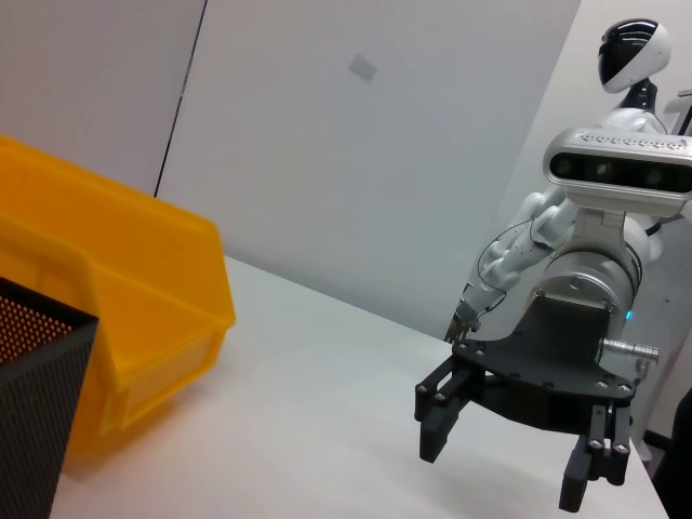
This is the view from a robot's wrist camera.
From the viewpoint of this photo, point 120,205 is 46cm away.
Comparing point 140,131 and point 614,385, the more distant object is point 140,131.
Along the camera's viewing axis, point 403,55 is 74cm out.
